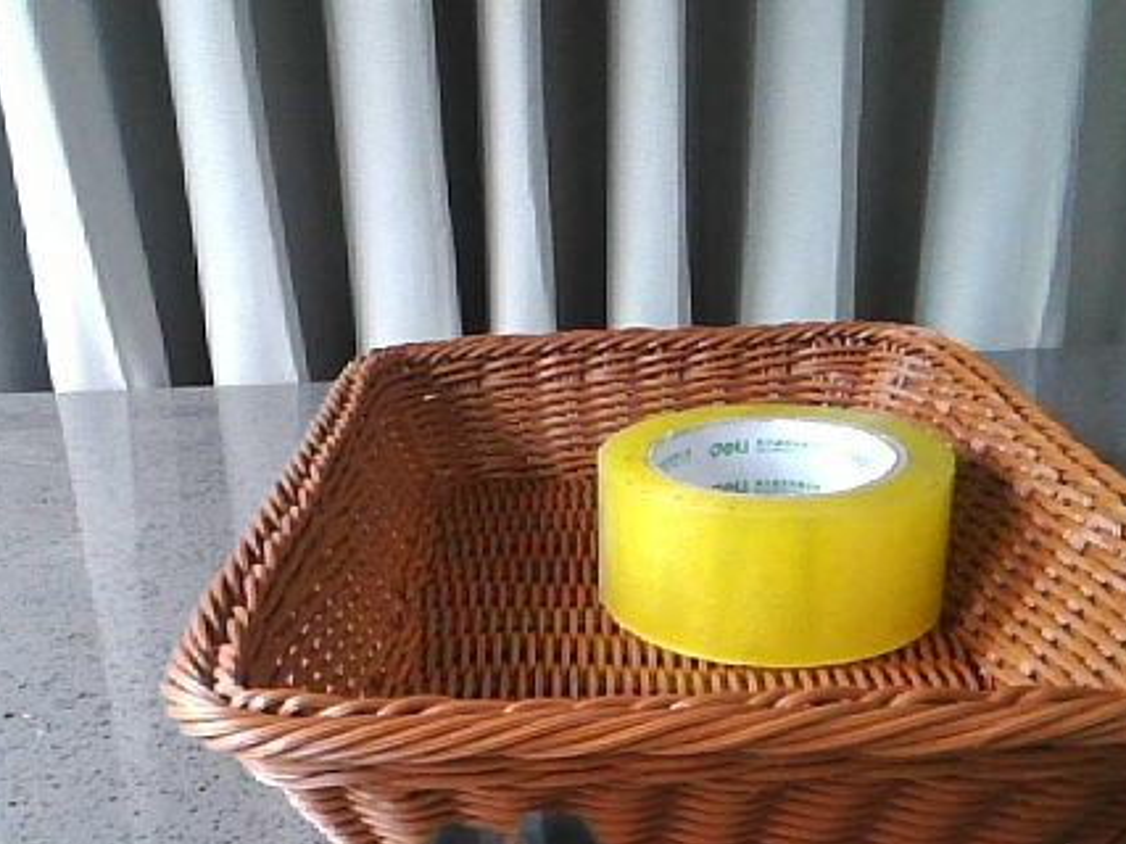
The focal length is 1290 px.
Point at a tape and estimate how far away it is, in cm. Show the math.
Location: (773, 534)
Edges: (599, 535), (948, 535)
Apparent size = 948 − 599 = 349 px
True size ≈ 10.5 cm
Distance from the camera = focal length × true size ÷ apparent size = 1290 × 10.5 ÷ 349 = 38.8 cm
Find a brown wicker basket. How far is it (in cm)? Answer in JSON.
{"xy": [404, 652], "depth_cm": 40.0}
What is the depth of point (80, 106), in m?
0.71
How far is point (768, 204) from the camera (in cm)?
74.1
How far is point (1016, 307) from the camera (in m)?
0.77
